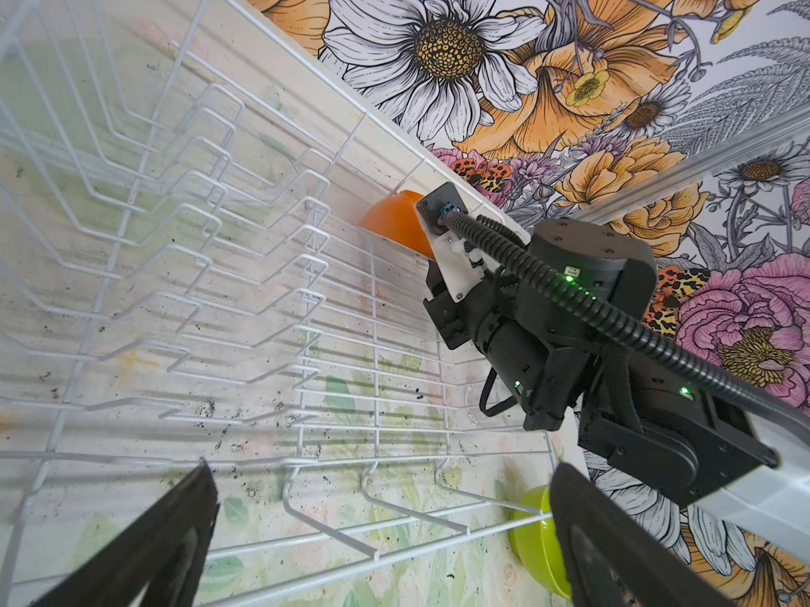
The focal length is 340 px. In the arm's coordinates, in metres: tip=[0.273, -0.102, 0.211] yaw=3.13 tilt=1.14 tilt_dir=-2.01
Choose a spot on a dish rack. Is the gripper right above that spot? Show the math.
Dish rack: pixel (162, 308)
Where the gripper would land: (174, 493)
Error right in the image ≈ -0.038 m
Error up in the image ≈ 0.113 m
Image right, in the arm's axes = (cos(yaw), sin(yaw)) = (cos(3.13), sin(3.13)) = (-1.000, 0.012)
Image up, in the arm's axes = (-sin(yaw), cos(yaw)) = (-0.012, -1.000)
Move = error right × image right + error up × image up = -0.038 × (-1.000, 0.012) + 0.113 × (-0.012, -1.000) = (0.037, -0.113) m
Goal = tip + move = (0.273, -0.102) + (0.037, -0.113) = (0.310, -0.215) m
Distance to move = √(0.037² + (-0.113)²) = 0.119 m
Lined up (within 0.02 m)? 0.119 ≥ 0.02, so no
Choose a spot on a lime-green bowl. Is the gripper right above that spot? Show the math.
Lime-green bowl: pixel (534, 540)
Where the gripper would land: (174, 493)
Error right in the image ≈ 0.385 m
Error up in the image ≈ -0.048 m
Image right, in the arm's axes = (cos(yaw), sin(yaw)) = (cos(3.13), sin(3.13)) = (-1.000, 0.012)
Image up, in the arm's axes = (-sin(yaw), cos(yaw)) = (-0.012, -1.000)
Move = error right × image right + error up × image up = 0.385 × (-1.000, 0.012) + (-0.048) × (-0.012, -1.000) = (-0.384, 0.053) m
Goal = tip + move = (0.273, -0.102) + (-0.384, 0.053) = (-0.111, -0.049) m
Distance to move = √((-0.384)² + 0.053²) = 0.388 m
Lined up (within 0.02 m)? 0.388 ≥ 0.02, so no
